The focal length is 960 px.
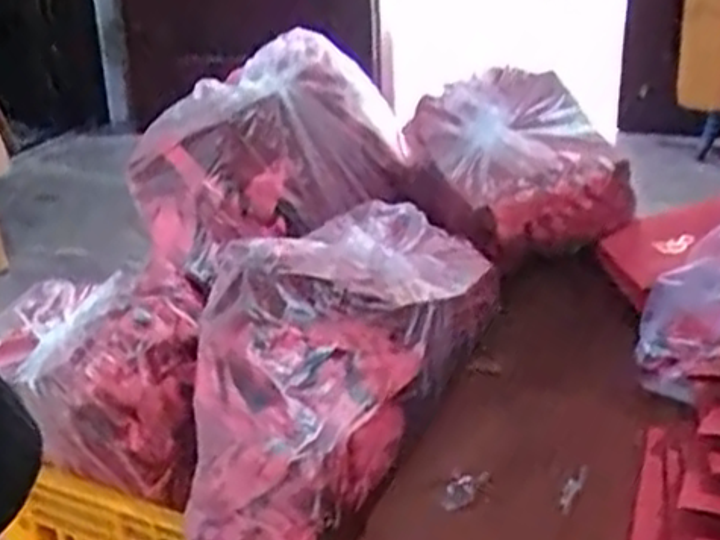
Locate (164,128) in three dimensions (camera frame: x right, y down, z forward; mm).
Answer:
(-165, -120, 807)

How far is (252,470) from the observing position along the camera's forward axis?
623 millimetres

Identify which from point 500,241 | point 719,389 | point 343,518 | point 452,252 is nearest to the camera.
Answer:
point 719,389

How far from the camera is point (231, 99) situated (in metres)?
0.784

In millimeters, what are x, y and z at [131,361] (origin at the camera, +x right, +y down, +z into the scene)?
(-173, 69, 719)

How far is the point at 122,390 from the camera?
0.718 metres

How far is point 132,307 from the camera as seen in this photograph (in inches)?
29.03

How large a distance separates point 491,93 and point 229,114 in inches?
9.53

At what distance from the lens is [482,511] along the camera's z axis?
52.4cm

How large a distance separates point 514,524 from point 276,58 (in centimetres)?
47.8

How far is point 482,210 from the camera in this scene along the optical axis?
781 mm

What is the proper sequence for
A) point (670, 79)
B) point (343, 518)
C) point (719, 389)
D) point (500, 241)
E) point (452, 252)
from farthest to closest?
1. point (670, 79)
2. point (500, 241)
3. point (452, 252)
4. point (343, 518)
5. point (719, 389)

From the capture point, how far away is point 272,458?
61.4 cm

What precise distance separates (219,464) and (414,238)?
220mm

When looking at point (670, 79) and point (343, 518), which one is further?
point (670, 79)

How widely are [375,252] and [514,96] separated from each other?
0.298 metres

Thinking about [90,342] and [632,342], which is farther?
[90,342]

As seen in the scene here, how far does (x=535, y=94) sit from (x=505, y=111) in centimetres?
3.7

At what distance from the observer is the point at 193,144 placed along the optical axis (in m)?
0.788

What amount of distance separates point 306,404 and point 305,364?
0.081 feet

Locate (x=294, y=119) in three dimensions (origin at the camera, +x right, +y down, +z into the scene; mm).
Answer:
(-56, -129, 817)

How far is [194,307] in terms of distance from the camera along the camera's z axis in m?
0.758

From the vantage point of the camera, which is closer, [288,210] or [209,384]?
[209,384]
